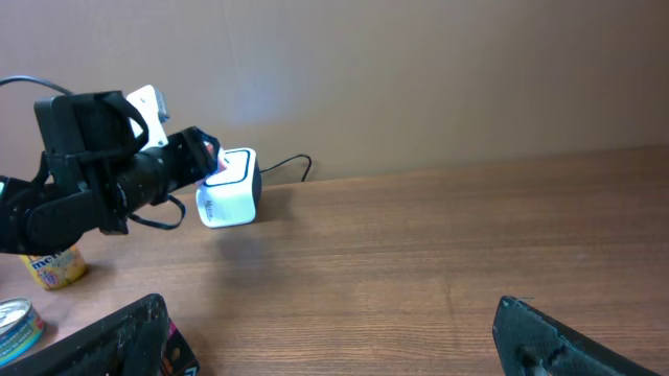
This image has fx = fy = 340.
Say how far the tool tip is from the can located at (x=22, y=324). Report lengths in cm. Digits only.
43

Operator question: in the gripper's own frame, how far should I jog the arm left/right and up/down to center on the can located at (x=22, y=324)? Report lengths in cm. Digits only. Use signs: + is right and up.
[-33, -21]

